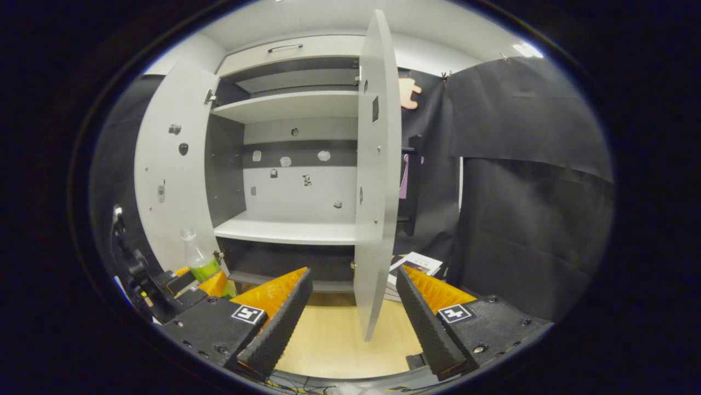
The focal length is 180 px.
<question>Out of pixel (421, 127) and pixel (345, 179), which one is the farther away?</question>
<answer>pixel (421, 127)</answer>
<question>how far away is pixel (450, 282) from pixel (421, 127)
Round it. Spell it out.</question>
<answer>one hundred fourteen centimetres</answer>
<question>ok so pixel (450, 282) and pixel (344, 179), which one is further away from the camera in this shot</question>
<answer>pixel (450, 282)</answer>
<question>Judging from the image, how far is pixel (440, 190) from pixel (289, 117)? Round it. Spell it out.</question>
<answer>ninety-three centimetres</answer>
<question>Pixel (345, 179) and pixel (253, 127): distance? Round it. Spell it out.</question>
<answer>forty-nine centimetres</answer>
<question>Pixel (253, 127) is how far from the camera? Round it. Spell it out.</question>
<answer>sixty-one centimetres</answer>
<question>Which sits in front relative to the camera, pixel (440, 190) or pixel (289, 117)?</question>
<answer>pixel (289, 117)</answer>
